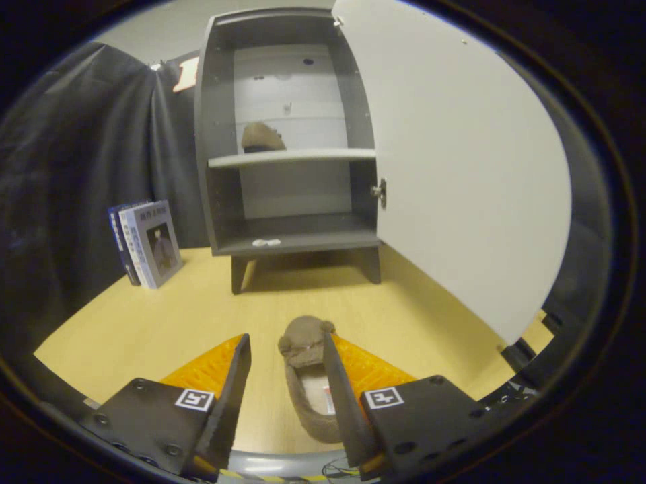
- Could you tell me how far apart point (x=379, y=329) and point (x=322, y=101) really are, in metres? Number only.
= 0.709
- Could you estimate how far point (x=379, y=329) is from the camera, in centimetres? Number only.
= 33.4
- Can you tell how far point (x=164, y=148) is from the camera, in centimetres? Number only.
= 67.1
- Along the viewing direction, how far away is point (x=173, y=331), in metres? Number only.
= 0.295
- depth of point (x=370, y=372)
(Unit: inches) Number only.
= 3.6
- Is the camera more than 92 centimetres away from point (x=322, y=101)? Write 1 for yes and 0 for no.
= 0
